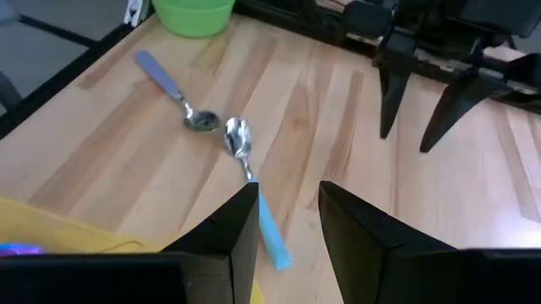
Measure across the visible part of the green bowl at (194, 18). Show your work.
Real size ≈ 9.3 cm
Edges: (160, 18), (229, 18)
Size in the image = 229 − 160 = 69 px
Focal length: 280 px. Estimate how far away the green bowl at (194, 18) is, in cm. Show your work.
Distance from the camera = focal length × real size / size in the image = 280 × 9.3 / 69 = 37.7 cm
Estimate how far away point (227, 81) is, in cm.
34.3
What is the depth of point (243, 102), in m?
0.33
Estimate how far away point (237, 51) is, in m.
0.38
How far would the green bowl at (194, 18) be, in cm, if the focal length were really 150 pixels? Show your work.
Distance from the camera = focal length × real size / size in the image = 150 × 9.3 / 69 = 20.2 cm
